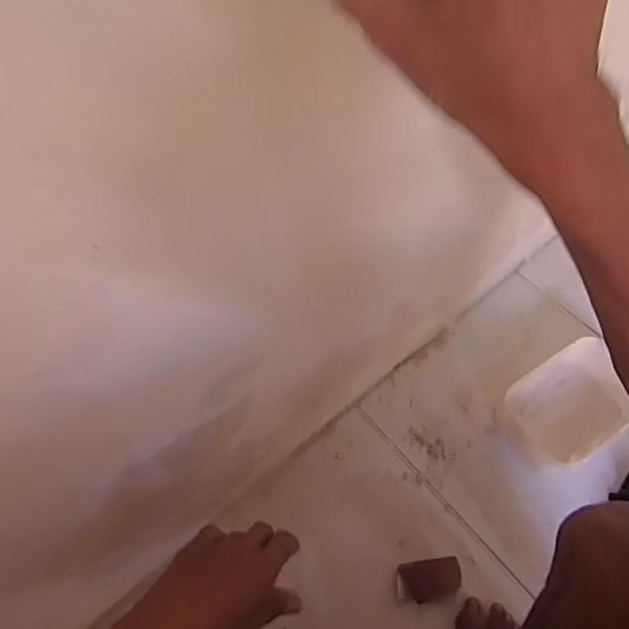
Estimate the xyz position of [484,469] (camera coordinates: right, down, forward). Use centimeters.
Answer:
(26.5, 24.1, 77.1)

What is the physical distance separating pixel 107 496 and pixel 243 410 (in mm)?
160

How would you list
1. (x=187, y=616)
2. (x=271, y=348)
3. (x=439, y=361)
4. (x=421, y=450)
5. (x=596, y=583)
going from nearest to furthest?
(x=187, y=616), (x=596, y=583), (x=271, y=348), (x=421, y=450), (x=439, y=361)

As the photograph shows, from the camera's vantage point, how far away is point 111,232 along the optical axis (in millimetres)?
339

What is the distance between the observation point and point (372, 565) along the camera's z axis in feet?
2.350

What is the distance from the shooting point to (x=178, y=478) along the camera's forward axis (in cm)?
55.2

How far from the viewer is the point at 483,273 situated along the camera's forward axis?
849 mm

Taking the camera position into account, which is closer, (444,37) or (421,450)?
(444,37)

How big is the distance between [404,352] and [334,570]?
0.360 m

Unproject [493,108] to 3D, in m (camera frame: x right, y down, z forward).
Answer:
(0.070, -0.080, 0.193)

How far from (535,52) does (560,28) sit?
1.2 centimetres

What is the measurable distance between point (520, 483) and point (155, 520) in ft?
1.734

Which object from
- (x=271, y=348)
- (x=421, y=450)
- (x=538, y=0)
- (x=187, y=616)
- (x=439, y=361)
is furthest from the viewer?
(x=439, y=361)

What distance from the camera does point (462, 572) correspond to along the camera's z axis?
704mm

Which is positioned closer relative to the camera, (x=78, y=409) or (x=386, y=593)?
(x=78, y=409)

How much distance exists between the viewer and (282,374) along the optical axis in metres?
0.558

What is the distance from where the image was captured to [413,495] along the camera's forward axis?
29.95 inches

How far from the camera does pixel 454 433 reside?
80.0 cm

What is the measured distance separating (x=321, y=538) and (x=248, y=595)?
1.427 ft

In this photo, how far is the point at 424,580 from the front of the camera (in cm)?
69.6

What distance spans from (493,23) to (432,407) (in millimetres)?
708

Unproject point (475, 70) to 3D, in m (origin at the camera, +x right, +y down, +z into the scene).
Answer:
(0.061, -0.093, 0.187)

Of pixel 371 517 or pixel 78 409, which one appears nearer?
pixel 78 409
